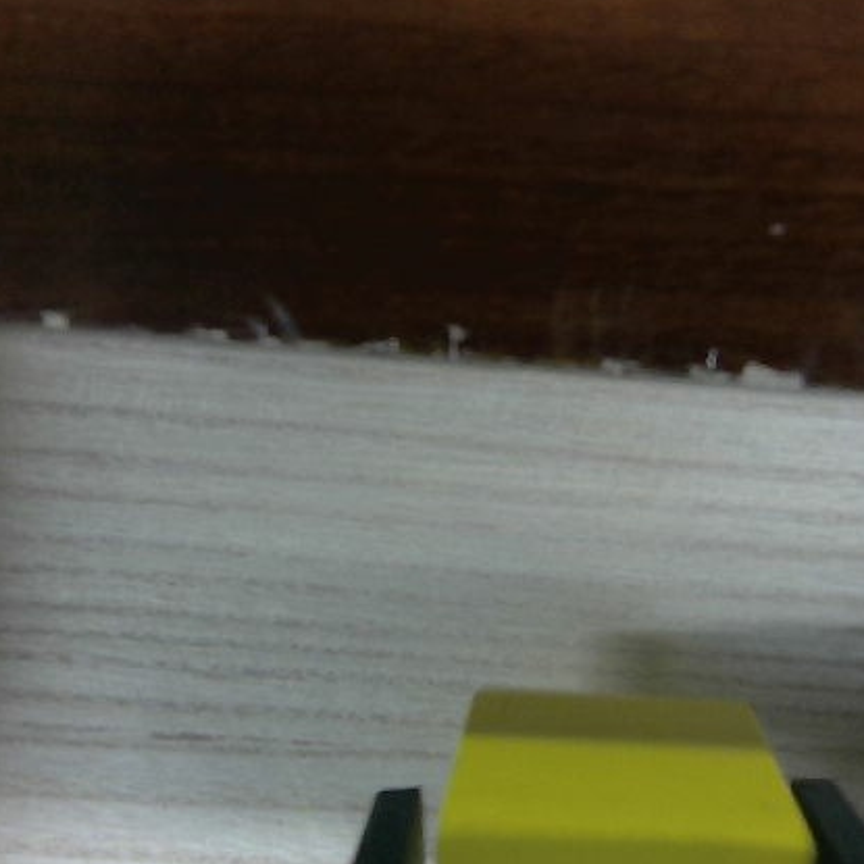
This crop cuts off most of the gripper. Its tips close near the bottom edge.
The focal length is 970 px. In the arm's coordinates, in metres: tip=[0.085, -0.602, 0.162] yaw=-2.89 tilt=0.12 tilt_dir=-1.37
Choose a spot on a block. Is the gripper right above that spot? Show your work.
Block: pixel (627, 844)
Spot straight below the gripper: (603, 835)
Offset right in the picture: about 0.000 m
Offset up in the picture: about 0.013 m
Picture right, in the arm's axes = (cos(yaw), sin(yaw)) = (cos(-2.89), sin(-2.89)) = (-0.969, -0.249)
Picture up, in the arm's axes = (-sin(yaw), cos(yaw)) = (0.249, -0.969)
Move = offset right * picture right + offset up * picture up = 0.000 * (-0.969, -0.249) + 0.013 * (0.249, -0.969) = (0.003, -0.013) m
New position = tip + move = (0.085, -0.602) + (0.003, -0.013) = (0.088, -0.615) m
Length of the move = sqrt(0.003^2 + (-0.013)^2) = 0.013 m
Lined up (within 0.02 m)? 0.013 < 0.02, so yes
